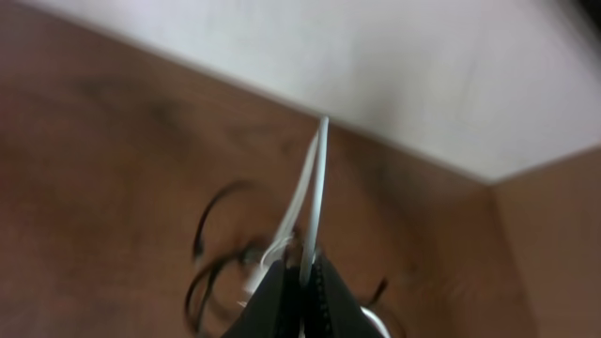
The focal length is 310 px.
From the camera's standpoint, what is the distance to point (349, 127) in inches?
26.19

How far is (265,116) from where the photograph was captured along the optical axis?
53.6 cm

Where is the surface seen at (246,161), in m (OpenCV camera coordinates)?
(-0.088, -0.011, 0.479)

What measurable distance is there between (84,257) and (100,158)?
0.12 meters

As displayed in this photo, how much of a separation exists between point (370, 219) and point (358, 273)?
4.53 inches

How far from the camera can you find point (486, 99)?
1.950ft

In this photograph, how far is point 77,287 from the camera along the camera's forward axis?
1.004 feet

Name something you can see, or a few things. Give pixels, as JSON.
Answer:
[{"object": "white strand", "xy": [317, 178]}]

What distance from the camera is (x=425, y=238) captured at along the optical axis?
0.68m

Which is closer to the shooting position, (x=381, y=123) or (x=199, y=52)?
(x=199, y=52)

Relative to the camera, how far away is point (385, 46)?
46.3 centimetres

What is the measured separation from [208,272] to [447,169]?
72.0 cm

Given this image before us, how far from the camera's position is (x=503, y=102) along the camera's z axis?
0.61 meters

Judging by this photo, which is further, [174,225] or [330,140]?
[330,140]

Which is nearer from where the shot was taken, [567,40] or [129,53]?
[129,53]

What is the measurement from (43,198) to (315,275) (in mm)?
360

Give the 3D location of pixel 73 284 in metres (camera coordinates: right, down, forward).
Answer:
(-0.232, 0.116, 0.306)

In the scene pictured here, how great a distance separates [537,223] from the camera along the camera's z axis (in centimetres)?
86.3
